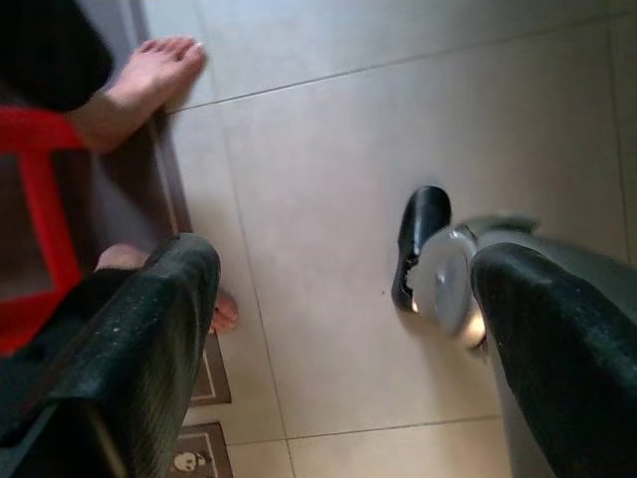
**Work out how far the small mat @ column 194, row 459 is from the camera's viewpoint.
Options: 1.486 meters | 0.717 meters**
0.717 meters

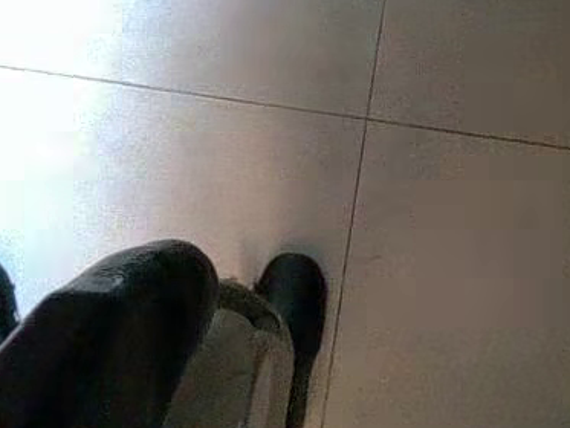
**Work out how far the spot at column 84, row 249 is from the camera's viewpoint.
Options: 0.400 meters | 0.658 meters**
0.658 meters

